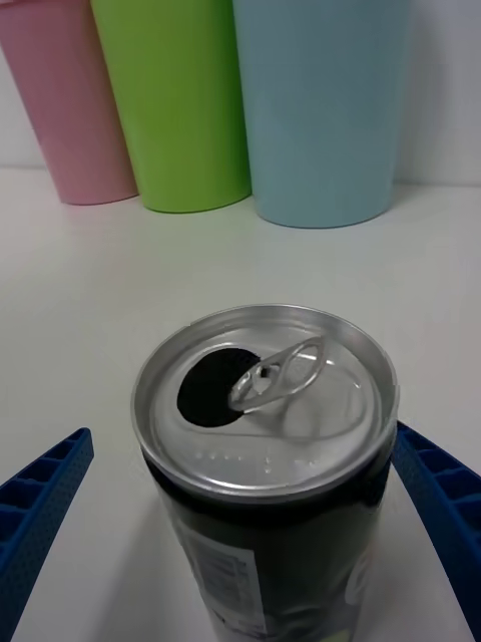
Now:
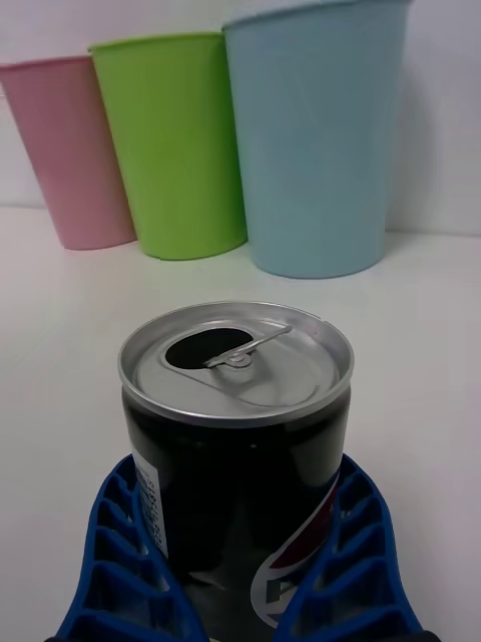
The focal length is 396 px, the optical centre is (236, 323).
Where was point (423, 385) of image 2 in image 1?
[429, 325]
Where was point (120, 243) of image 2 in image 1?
[122, 199]
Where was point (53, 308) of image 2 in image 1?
[56, 261]
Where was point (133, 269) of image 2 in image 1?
[136, 223]
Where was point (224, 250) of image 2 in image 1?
[228, 203]
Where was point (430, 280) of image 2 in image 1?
[438, 228]
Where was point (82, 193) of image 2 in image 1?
[82, 146]
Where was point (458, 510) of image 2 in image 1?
[463, 435]
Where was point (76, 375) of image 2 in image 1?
[82, 321]
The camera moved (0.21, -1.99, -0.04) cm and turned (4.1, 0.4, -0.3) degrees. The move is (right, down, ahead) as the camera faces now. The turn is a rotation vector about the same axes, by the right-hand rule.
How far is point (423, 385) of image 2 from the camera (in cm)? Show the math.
Same point in image 1: (429, 325)
Lens distortion: small
Corrected for the turn = (429, 325) rotated by (-4.1, -0.4, 0.3) degrees = (426, 354)
Parallax in y = 354 − 385 = -31 px
Pixels from centre = 354 − 323 = 31 px
Depth = (focal length × move down − pixels from centre × move ahead) ÷ parallax = (396 × (-1.99) − 31 × (-0.04)) ÷ (-31) = (-788.04 − (-1.24)) ÷ (-31) = -786.8 ÷ (-31) = 25.4 cm
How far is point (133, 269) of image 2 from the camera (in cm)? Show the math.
Same point in image 1: (136, 223)
Lens distortion: small
Corrected for the turn = (136, 223) rotated by (-4.1, -0.4, 0.3) degrees = (135, 252)
Parallax in y = 252 − 269 = -17 px
Pixels from centre = 252 − 323 = -71 px
Depth = (focal length × move down − pixels from centre × move ahead) ÷ parallax = (396 × (-1.99) − (-71) × (-0.04)) ÷ (-17) = (-788.04 − 2.84) ÷ (-17) = -790.88 ÷ (-17) = 46.5 cm
